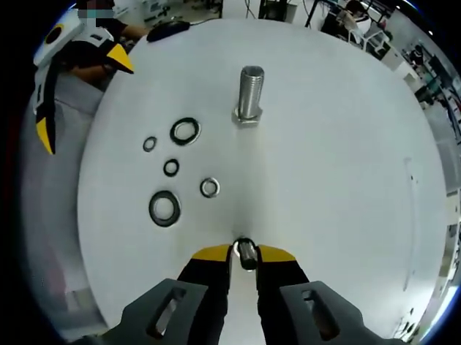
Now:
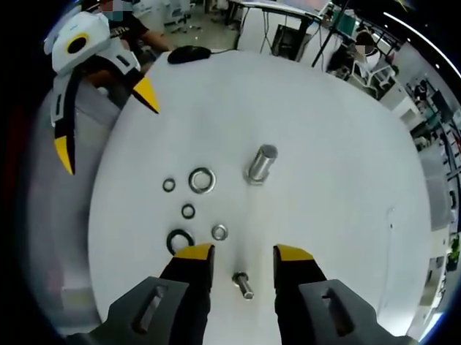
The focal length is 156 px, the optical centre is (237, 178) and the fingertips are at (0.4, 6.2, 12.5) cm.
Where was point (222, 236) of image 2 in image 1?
[213, 192]
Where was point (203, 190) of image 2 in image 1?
[187, 141]
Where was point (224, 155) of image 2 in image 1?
[209, 102]
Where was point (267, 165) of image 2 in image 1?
[255, 90]
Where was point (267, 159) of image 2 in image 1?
[253, 79]
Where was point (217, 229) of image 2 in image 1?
[207, 183]
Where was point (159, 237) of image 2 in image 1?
[142, 204]
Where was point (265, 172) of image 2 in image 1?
[256, 107]
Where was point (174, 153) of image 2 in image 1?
[155, 111]
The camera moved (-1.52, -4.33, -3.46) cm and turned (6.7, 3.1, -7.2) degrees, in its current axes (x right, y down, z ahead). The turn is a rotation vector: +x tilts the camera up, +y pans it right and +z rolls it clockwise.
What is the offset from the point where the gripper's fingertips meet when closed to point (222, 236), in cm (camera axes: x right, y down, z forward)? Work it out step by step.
In image 1: (213, 192)
Lens distortion: too large to triangulate
Depth by eye ≈ 17.7 cm
Right of the camera ≈ -1.8 cm
Down from the camera ≈ 7.0 cm
From the fingertips = (right, down, depth) − fingertips = (-1.8, 7.0, 17.7) − (0.4, 6.2, 12.5) = (-2.2, 0.8, 5.2) cm
Is that point where the fingertips would close? no
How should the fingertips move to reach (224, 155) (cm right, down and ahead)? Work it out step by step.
In image 1: (209, 102)
Lens distortion: too large to triangulate
Depth by eye ≈ 21.3 cm
Right of the camera = (x − centre x) × depth ÷ focal length = (224 − 237) × 21.3 ÷ 156 = -1.8 cm
Down from the camera = (y − centre y) × depth ÷ focal length = (155 − 178) × 21.3 ÷ 156 = -3.1 cm
From the fingertips = (right, down, depth) − fingertips = (-1.8, -3.1, 21.3) − (0.4, 6.2, 12.5) = (-2.2, -9.3, 8.8) cm
Is that point where the fingertips would close? no
